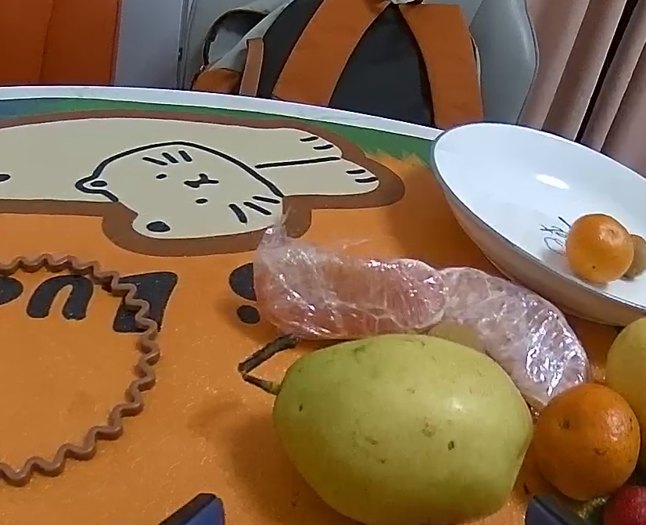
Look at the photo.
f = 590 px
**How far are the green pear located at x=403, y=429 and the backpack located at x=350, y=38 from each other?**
~0.617 meters

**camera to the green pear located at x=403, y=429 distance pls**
~0.150 meters

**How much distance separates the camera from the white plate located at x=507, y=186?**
~0.374 meters

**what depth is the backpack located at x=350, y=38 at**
~0.677 meters

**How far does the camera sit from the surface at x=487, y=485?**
~0.150 meters

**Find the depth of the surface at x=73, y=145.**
~0.361 meters

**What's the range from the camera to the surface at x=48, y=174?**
~0.328 meters

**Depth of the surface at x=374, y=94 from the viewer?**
~0.657 meters

